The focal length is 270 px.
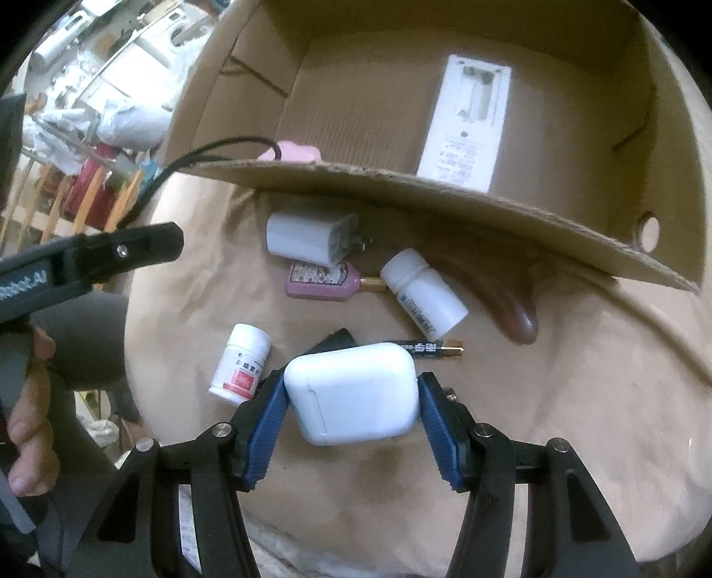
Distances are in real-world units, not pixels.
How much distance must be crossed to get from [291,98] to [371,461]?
11.45 inches

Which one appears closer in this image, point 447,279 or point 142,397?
point 447,279

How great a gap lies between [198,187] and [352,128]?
0.560ft

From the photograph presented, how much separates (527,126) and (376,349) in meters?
0.179

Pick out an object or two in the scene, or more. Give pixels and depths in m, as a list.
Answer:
- beige cushion [556, 400]: 0.118 m

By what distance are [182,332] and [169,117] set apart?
78.79 inches

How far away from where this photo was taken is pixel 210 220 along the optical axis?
21.2cm

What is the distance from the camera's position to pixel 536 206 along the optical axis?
13.4 cm

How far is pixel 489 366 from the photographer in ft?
0.440

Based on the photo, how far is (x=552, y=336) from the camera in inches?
4.93

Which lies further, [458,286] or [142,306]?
[142,306]

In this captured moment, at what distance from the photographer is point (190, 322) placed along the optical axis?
19.8 centimetres

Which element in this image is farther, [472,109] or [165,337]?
[165,337]

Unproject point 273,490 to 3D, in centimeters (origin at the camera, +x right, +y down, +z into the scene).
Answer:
(-5.6, 12.7, 15.4)

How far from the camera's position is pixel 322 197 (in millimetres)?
182

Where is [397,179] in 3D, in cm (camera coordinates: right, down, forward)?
(1.3, -4.0, 7.7)

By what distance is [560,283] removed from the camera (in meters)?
0.127

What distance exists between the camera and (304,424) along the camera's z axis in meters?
0.105
